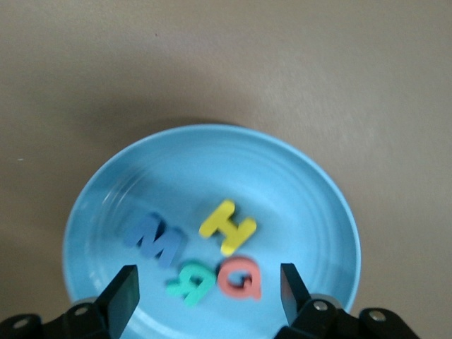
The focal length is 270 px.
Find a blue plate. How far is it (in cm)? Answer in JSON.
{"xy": [178, 173], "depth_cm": 18.4}
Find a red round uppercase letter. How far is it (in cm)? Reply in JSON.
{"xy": [250, 289], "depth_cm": 19.9}
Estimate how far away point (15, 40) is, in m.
0.17
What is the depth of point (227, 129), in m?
0.15
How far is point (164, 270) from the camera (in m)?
0.20
